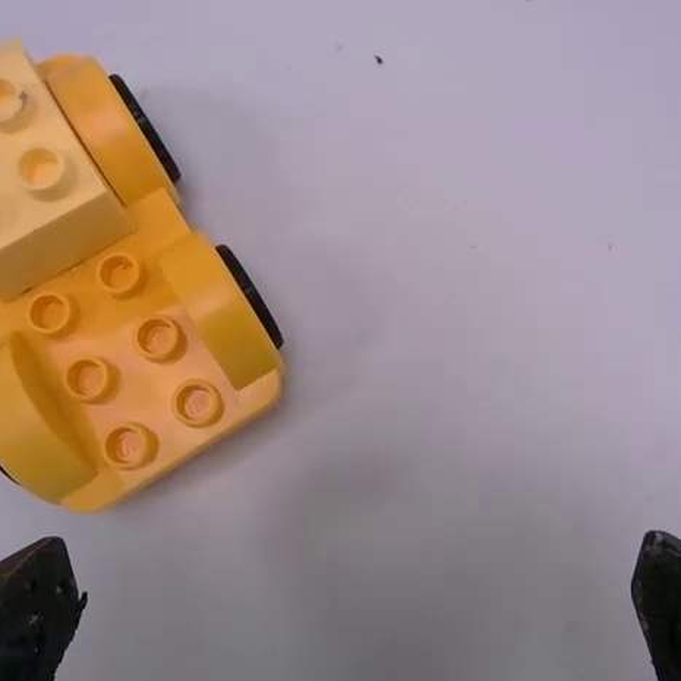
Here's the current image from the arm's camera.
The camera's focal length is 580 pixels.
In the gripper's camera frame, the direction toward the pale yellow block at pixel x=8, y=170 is up.
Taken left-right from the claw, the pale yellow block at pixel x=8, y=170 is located six centimetres to the left.
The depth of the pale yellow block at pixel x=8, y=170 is eleven centimetres.
